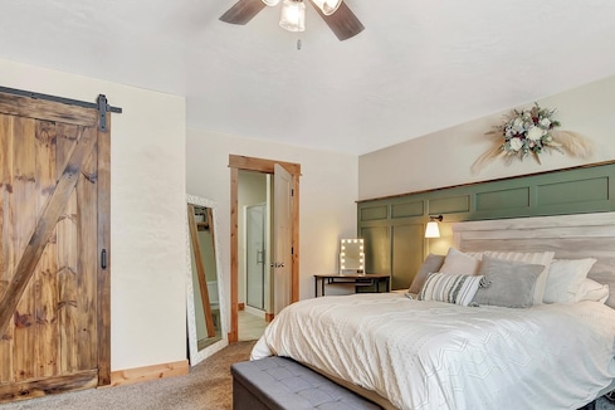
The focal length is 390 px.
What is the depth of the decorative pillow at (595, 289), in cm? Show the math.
Edge pixels: (579, 291), (609, 291)
Actual span ≈ 22.9 cm
Span in pixels = 609 - 579 = 30 px
Distance from the camera = focal length * actual span / span in pixels = 390 * 22.9 / 30 = 297.7 cm
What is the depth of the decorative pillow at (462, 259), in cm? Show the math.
Edge pixels: (443, 262), (479, 262)
Actual span ≈ 31.9 cm
Span in pixels = 479 - 443 = 36 px
Distance from the camera = focal length * actual span / span in pixels = 390 * 31.9 / 36 = 345.6 cm
